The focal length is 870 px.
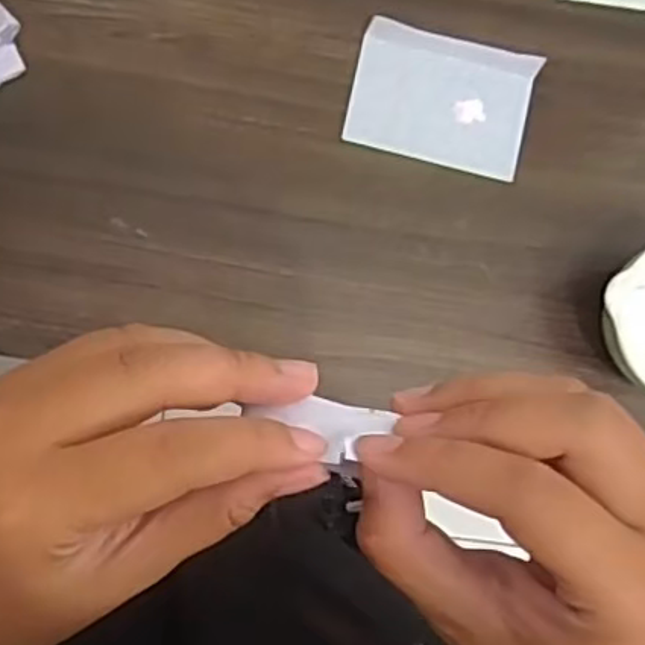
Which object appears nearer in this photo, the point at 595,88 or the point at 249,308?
the point at 249,308

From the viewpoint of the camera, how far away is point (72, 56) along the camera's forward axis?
1.669ft

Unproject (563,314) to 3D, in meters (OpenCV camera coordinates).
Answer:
(0.148, -0.003, 0.564)

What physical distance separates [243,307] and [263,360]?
0.321 metres

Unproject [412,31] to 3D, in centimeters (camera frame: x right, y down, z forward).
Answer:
(5.2, -17.5, 55.5)

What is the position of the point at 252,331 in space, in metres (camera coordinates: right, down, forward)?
(-0.043, 0.006, 0.520)

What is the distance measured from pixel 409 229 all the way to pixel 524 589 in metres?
0.361

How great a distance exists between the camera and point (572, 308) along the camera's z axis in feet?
1.852

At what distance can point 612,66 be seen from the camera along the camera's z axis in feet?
1.908

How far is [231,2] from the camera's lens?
0.540 meters

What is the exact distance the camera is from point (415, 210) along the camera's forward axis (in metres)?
0.551

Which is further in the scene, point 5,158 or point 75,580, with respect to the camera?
point 5,158

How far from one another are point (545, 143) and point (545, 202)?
0.037 m

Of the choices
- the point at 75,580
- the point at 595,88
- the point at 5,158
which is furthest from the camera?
the point at 595,88

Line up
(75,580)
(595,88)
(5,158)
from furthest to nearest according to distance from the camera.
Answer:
(595,88) → (5,158) → (75,580)

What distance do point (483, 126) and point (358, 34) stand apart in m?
0.095

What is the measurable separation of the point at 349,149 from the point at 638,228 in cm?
18.5

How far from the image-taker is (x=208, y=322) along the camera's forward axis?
0.515 metres

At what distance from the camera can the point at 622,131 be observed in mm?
578

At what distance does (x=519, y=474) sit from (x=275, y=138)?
14.95 inches

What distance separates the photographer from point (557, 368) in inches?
22.42

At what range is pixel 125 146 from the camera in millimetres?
514

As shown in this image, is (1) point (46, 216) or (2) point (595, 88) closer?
(1) point (46, 216)
